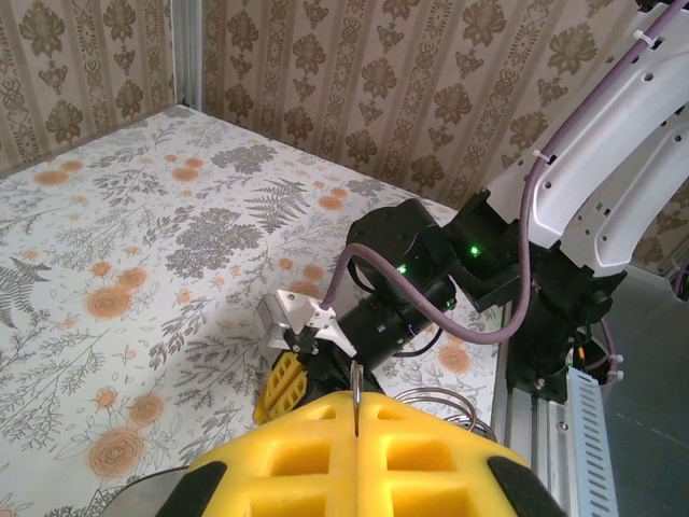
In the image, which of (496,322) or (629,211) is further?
(496,322)

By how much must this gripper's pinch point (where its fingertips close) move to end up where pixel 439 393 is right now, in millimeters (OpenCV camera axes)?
(100, 115, 370)

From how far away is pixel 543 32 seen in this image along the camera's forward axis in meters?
0.631

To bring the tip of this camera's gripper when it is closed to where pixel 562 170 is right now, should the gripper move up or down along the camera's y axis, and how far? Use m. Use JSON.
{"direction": "up", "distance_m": 0.101}

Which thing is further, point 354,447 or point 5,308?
point 5,308

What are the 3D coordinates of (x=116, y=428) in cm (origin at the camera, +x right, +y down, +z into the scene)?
(-20.2, 14.8, 36.3)

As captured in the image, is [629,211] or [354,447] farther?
[629,211]

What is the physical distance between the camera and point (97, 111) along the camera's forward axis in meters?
0.726

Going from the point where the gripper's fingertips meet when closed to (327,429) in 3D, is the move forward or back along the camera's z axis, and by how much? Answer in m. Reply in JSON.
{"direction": "back", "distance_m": 0.020}

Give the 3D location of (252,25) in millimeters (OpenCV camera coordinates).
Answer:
(-181, -443, 788)

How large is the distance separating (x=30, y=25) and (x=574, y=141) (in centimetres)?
70.1

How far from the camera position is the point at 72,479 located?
1.072 feet

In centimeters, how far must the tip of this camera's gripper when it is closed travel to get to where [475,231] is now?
29.7

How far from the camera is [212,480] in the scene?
0.197 ft

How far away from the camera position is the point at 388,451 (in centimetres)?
7.0

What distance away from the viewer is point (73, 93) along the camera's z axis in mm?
671

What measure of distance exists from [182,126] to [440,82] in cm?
48.5

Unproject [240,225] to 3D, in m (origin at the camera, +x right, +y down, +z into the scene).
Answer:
(-0.156, -0.049, 0.608)

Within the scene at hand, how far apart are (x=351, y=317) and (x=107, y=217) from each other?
15.64 inches

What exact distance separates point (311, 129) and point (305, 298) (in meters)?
0.604

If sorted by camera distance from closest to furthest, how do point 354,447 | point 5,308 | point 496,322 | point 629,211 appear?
1. point 354,447
2. point 629,211
3. point 5,308
4. point 496,322

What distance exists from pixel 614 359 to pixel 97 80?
0.903m

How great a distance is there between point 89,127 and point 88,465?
605mm

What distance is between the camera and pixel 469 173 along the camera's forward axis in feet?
2.607

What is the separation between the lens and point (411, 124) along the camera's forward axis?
0.782 meters

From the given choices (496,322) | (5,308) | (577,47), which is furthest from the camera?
(577,47)

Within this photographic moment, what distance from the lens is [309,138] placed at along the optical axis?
0.877 meters
